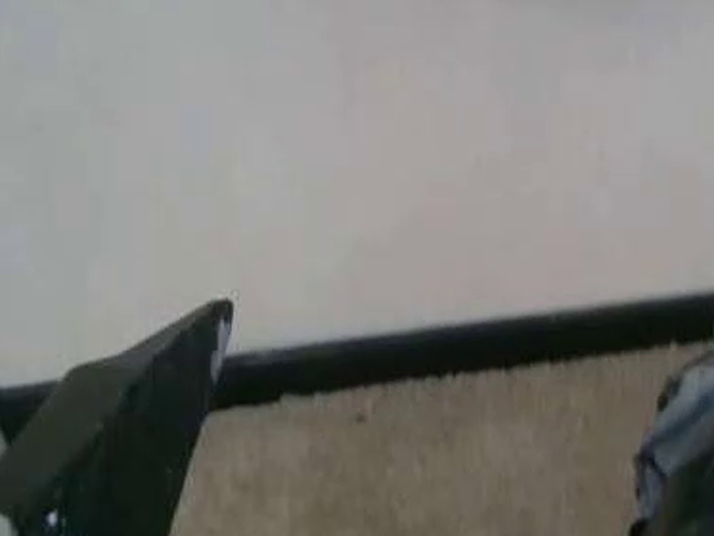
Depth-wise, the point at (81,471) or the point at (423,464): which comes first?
point at (81,471)
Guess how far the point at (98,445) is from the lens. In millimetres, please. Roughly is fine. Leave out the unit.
86
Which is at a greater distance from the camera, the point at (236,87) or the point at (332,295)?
point at (332,295)
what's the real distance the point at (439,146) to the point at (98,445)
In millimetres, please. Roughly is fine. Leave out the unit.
462
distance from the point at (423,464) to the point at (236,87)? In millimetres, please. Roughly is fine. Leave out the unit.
312
